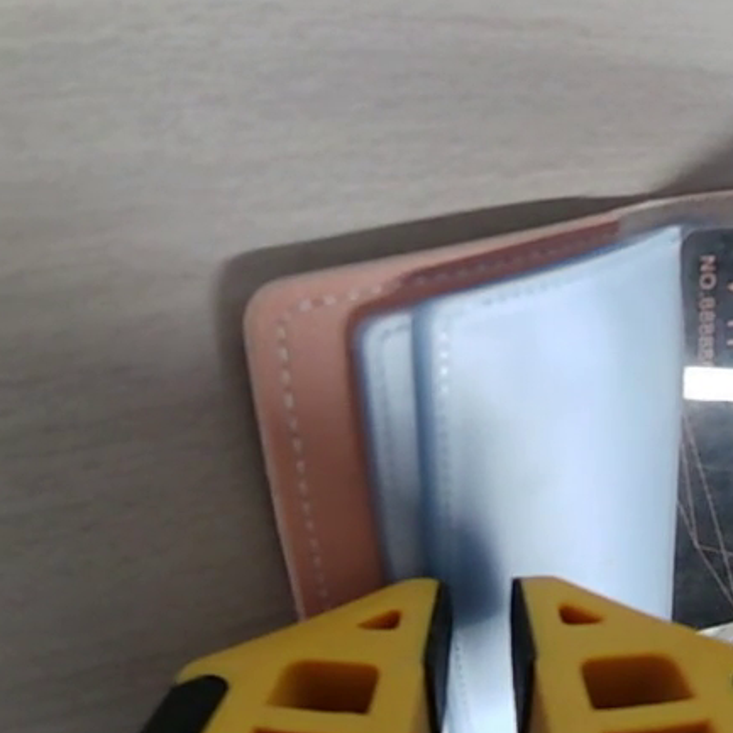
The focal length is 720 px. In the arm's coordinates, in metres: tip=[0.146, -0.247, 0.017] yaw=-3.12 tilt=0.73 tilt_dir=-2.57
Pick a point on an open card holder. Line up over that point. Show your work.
Open card holder: at (297, 449)
Spot straight below the gripper: (465, 611)
Offset right in the picture ≈ -0.021 m
Offset up in the picture ≈ 0.028 m
Picture right, in the arm's axes = (cos(yaw), sin(yaw)) = (cos(-3.12), sin(-3.12)) = (-1.000, -0.022)
Picture up, in the arm's axes = (-sin(yaw), cos(yaw)) = (0.022, -1.000)
Move = offset right × picture right + offset up × picture up = -0.021 × (-1.000, -0.022) + 0.028 × (0.022, -1.000) = (0.022, -0.028) m
New position = tip + move = (0.146, -0.247) + (0.022, -0.028) = (0.168, -0.275) m
Length of the move = √(0.022² + (-0.028)²) = 0.036 m
Already lined up (within 0.02 m)? 0.036 ≥ 0.02, so no
